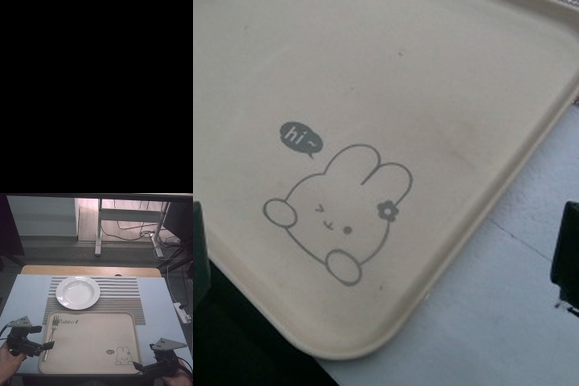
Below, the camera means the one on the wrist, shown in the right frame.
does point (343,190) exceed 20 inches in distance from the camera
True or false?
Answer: false
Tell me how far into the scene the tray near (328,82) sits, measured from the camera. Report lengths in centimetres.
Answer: around 23.3 centimetres
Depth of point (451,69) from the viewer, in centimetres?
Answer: around 23.5 centimetres
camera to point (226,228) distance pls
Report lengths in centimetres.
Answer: around 18.4 centimetres
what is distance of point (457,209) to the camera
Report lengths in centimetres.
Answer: around 18.9 centimetres
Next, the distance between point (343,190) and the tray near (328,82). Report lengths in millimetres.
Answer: around 83 millimetres
